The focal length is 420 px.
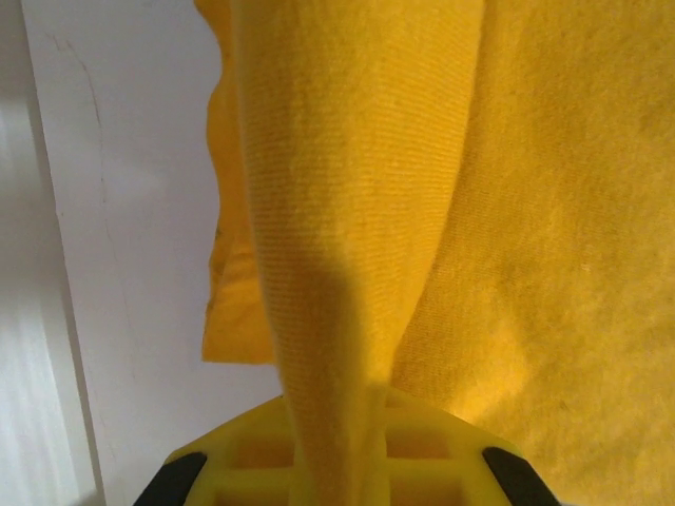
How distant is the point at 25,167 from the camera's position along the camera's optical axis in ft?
1.003

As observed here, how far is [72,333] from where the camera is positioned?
0.333 metres

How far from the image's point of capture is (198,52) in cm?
20.7

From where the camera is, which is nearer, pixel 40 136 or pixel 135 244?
pixel 135 244

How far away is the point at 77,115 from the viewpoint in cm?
26.7

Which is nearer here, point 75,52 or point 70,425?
point 75,52

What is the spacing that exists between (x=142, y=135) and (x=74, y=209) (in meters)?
0.096

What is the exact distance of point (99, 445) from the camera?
0.341 metres

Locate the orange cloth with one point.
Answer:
[348,265]

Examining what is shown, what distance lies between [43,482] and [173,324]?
210mm

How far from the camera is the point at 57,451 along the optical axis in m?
0.341

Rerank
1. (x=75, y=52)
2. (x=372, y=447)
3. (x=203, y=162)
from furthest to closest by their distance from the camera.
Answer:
(x=75, y=52)
(x=203, y=162)
(x=372, y=447)

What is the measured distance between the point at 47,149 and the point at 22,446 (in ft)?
0.751

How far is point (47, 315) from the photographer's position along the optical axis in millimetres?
326

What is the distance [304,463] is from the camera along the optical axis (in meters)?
0.061

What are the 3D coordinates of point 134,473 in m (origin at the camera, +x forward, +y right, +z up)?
(0.323, -0.160, -0.174)

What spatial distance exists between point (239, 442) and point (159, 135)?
0.210m

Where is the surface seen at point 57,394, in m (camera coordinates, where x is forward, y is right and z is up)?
(0.337, -0.231, -0.117)
